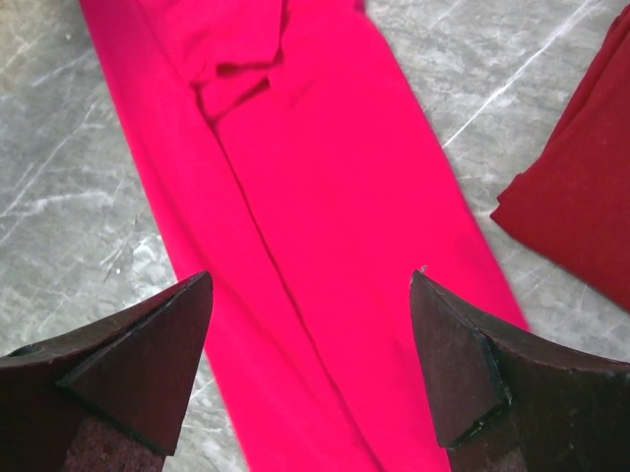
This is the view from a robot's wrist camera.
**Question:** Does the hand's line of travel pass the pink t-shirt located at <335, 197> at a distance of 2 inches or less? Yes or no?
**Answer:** No

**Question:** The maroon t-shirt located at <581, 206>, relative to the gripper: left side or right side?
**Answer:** I'm going with right.

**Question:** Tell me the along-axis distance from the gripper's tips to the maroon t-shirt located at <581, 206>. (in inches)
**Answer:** It's 4.0 inches.

